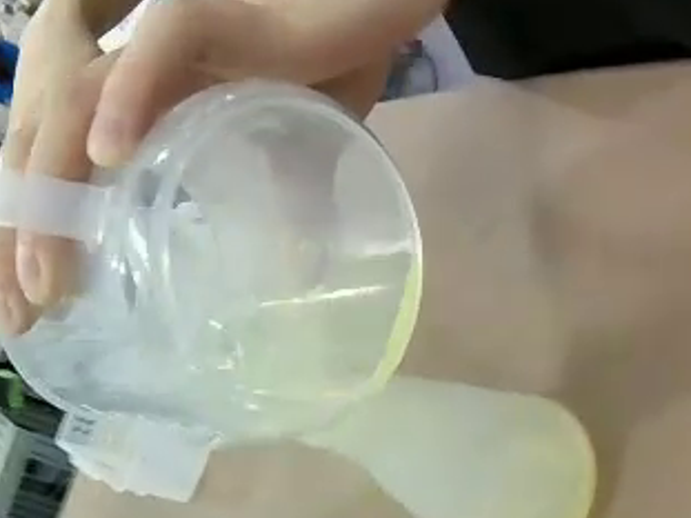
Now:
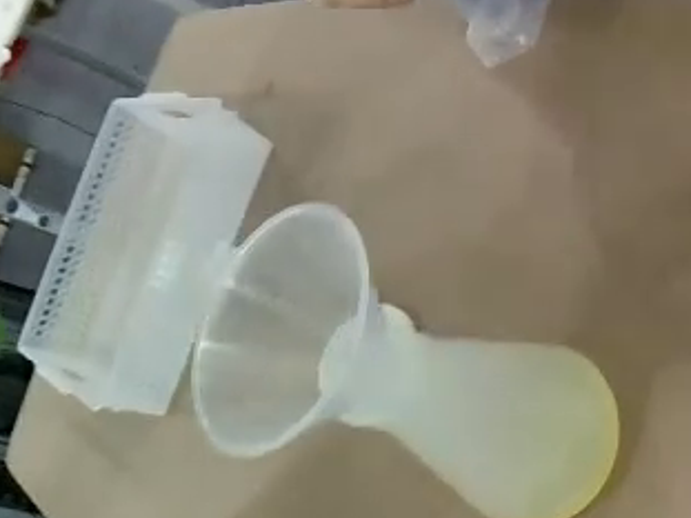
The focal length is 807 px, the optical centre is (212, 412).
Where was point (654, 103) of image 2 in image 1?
[628, 172]
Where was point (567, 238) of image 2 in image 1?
[551, 306]
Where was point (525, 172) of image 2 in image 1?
[514, 250]
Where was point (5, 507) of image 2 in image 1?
out of view
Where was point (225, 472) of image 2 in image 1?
out of view
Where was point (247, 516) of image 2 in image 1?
out of view
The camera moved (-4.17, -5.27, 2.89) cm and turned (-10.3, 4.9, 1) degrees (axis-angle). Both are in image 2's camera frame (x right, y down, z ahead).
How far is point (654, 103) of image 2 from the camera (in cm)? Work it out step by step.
In image 1: (628, 172)
Lens distortion: too large to triangulate
Depth by eye ≈ 41.2 cm
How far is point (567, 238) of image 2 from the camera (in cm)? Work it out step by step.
In image 1: (551, 306)
Lens distortion: too large to triangulate
Depth by eye ≈ 44.8 cm
